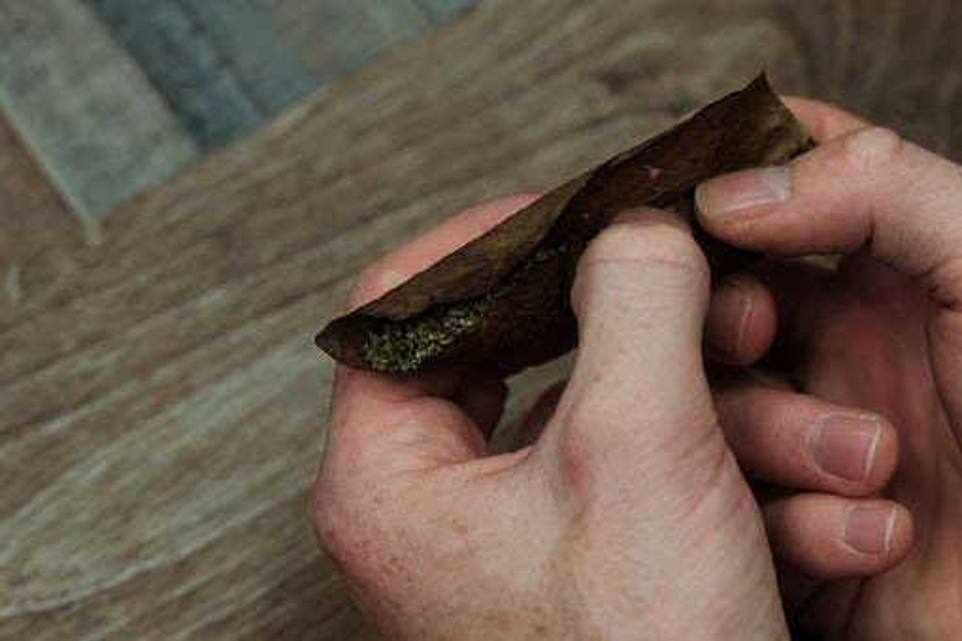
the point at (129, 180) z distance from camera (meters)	0.50
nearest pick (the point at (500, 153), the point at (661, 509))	point at (661, 509)
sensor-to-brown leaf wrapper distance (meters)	0.39
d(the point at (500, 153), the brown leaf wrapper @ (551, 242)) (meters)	0.13
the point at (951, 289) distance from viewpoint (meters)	0.40
